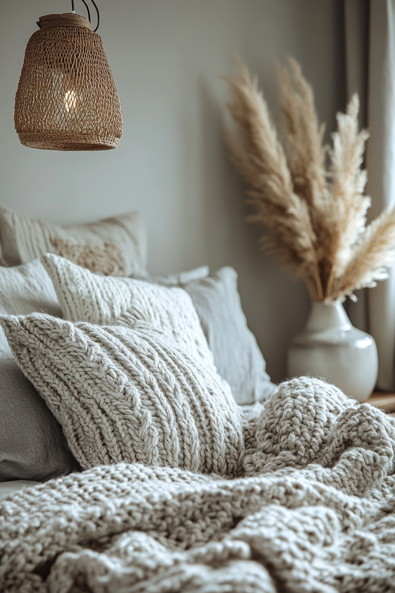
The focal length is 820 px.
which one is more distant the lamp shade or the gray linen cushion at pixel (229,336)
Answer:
gray linen cushion
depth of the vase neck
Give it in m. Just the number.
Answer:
2.61
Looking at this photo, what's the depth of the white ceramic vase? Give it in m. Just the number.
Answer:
2.54
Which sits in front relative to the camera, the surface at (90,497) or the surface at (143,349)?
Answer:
surface at (90,497)
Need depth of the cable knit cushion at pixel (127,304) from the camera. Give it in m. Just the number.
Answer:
1.88
